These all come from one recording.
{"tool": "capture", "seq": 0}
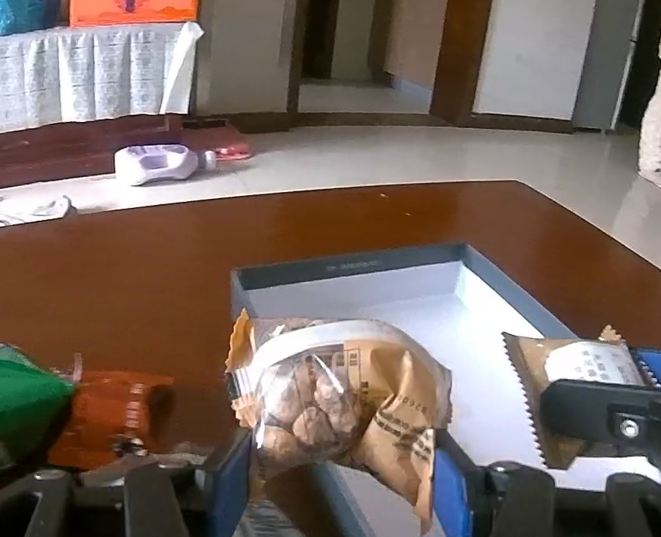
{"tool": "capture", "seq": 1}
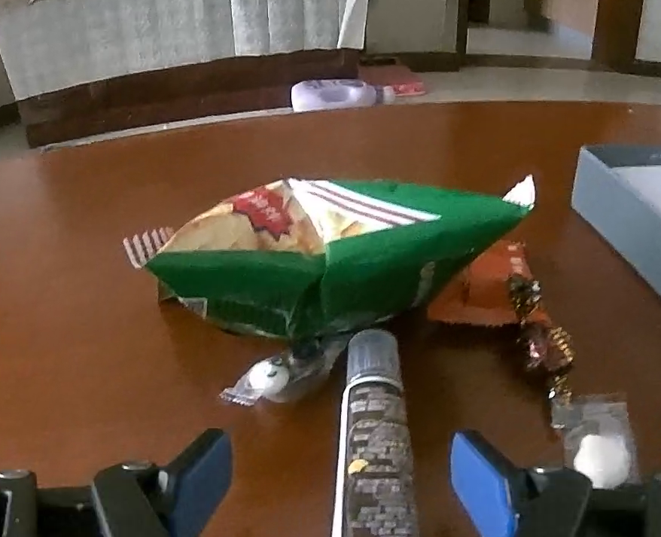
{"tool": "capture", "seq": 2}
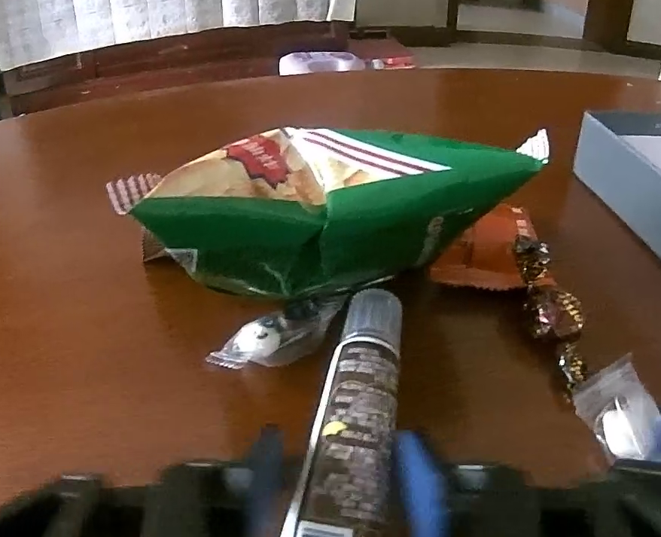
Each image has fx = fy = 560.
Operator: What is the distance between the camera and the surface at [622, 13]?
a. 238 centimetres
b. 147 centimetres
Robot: a
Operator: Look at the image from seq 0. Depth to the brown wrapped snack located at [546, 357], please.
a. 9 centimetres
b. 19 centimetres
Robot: b
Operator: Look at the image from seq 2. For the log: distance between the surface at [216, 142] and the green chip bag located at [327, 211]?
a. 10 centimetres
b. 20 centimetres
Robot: b
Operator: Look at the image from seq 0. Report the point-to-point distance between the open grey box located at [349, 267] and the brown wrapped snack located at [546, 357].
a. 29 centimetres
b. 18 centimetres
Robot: b
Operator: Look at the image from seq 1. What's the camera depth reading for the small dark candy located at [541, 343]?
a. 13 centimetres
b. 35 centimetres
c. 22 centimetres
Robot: c
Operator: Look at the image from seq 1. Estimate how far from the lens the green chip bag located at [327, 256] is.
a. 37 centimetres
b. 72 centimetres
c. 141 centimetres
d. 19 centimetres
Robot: d
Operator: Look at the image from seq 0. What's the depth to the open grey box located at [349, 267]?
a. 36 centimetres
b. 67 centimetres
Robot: a
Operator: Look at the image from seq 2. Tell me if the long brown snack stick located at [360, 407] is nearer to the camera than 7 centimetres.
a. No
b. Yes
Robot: a
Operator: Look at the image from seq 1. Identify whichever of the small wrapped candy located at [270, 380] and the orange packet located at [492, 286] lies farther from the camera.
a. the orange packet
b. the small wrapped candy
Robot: a
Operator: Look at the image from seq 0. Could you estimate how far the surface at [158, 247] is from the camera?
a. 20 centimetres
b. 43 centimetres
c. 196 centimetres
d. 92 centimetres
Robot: b
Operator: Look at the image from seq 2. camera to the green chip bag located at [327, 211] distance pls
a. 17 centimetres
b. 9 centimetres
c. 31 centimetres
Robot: a
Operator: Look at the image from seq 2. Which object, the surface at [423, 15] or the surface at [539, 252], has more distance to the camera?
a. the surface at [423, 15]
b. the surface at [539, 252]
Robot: a
